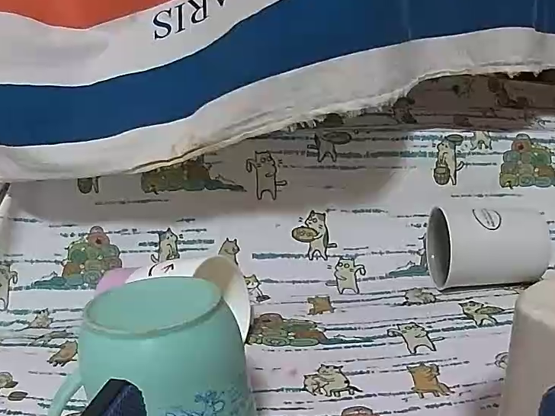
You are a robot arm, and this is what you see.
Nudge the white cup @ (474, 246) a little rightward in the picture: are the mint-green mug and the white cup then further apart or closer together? Further apart.
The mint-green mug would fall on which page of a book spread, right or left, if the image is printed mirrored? Right.
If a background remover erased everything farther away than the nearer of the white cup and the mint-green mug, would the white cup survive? No.
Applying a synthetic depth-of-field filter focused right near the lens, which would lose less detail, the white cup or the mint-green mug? The mint-green mug.
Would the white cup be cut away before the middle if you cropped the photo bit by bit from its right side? Yes.
